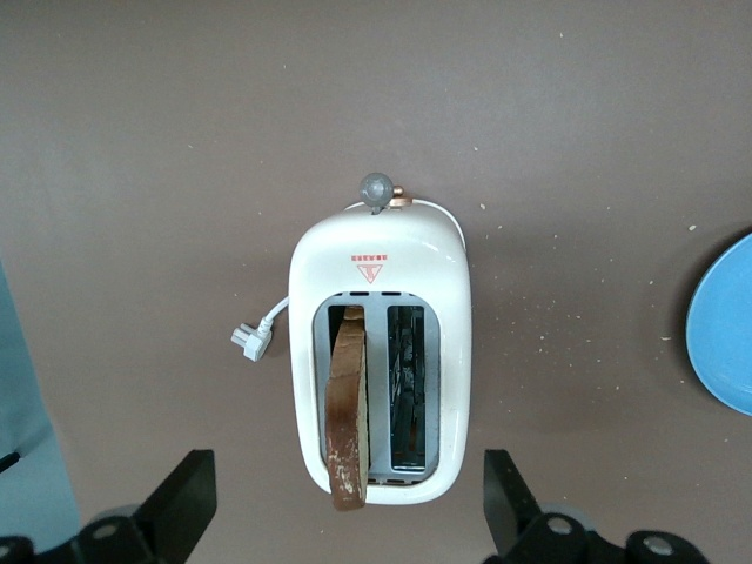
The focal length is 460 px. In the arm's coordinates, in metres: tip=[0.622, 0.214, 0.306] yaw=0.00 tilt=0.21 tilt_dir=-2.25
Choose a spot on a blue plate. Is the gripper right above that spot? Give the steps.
Blue plate: pixel (719, 320)
Going straight down, the gripper lands at: (396, 317)
Gap right in the image ~ 0.296 m
Gap up in the image ~ -0.045 m
Image right, in the arm's axes = (cos(yaw), sin(yaw)) = (cos(0.00), sin(0.00)) = (1.000, 0.000)
Image up, in the arm's axes = (-sin(yaw), cos(yaw)) = (0.000, 1.000)
Move = gap right * image right + gap up * image up = 0.296 * (1.000, 0.000) + (-0.045) * (0.000, 1.000) = (0.296, -0.045) m
Target = tip + move = (0.622, 0.214) + (0.296, -0.045) = (0.918, 0.169) m
Length of the move = sqrt(0.296**2 + (-0.045)**2) = 0.299 m
Lined up (within 0.02 m)? 0.299 >= 0.02, so no
